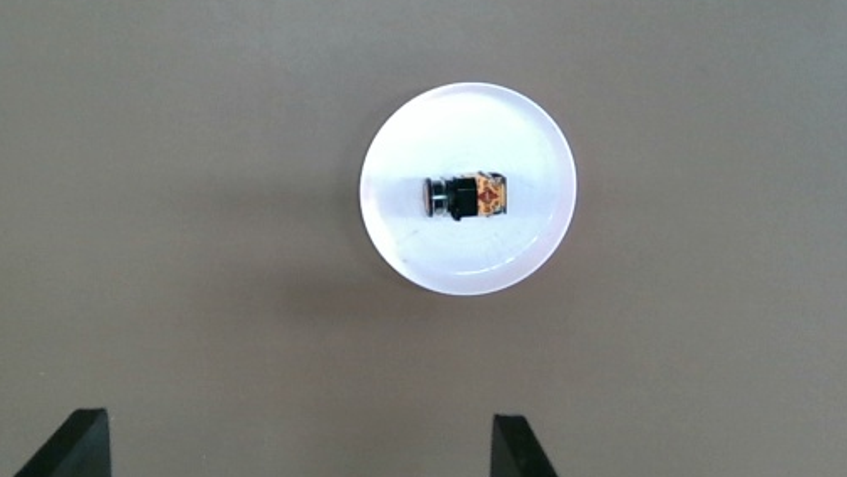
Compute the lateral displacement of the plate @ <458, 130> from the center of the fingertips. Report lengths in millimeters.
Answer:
right 109 mm
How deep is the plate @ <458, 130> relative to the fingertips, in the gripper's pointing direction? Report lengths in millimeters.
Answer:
around 408 mm
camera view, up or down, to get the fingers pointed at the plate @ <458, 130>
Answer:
up
